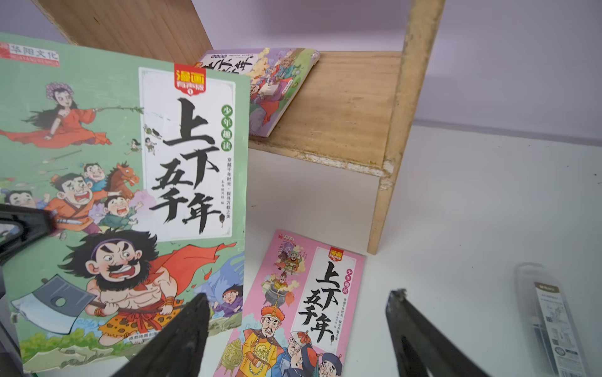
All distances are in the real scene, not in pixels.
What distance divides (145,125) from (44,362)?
7.72 inches

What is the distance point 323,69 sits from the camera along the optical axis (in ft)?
1.006

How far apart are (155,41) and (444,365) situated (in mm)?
462

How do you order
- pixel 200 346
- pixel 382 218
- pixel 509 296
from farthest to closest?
pixel 509 296 → pixel 382 218 → pixel 200 346

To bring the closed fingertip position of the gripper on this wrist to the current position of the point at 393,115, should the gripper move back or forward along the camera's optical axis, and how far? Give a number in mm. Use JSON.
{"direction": "forward", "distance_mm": 58}

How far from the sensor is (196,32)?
389 millimetres

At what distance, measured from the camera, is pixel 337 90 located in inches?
10.65

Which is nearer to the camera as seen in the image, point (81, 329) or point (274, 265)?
point (81, 329)

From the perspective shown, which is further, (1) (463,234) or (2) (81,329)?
(1) (463,234)

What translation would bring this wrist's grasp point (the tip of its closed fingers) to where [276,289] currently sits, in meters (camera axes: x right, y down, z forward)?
(-0.033, 0.114, 0.260)

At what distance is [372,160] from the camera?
0.656 ft

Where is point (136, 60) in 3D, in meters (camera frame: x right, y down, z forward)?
(-0.118, -0.085, 0.156)

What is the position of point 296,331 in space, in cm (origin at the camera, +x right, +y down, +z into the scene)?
(0.2, 20.5, 31.6)

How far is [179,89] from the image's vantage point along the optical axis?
0.537 ft

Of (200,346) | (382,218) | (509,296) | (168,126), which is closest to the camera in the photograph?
(200,346)

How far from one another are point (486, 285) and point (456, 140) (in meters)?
0.264

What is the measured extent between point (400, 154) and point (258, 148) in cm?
15.8

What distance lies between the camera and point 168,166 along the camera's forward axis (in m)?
0.171

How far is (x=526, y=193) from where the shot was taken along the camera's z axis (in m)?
0.349

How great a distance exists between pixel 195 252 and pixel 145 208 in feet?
0.175

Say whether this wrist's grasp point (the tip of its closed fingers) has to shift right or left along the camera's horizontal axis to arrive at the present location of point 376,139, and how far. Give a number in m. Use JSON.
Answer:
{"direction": "right", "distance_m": 0.081}

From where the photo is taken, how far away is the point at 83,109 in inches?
6.00

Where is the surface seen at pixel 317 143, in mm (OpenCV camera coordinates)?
(24, -41, 228)

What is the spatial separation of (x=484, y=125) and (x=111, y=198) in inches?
25.03

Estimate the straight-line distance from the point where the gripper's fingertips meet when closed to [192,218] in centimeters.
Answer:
12.9

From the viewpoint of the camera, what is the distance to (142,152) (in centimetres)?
16.4
